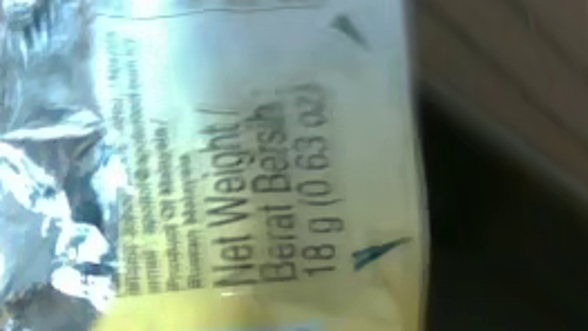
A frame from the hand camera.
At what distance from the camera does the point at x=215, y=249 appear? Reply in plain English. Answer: 6.7 centimeters.
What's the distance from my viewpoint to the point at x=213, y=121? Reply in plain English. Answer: Its depth is about 6.8 centimeters.
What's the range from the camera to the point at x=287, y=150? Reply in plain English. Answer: The depth is 7.0 centimeters.
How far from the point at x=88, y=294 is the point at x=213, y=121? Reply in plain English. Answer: Somewhere around 2.0 centimeters.
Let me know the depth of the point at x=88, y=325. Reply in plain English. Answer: 6.6 centimeters, roughly.
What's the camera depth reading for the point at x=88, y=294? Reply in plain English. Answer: Approximately 6.7 centimeters.
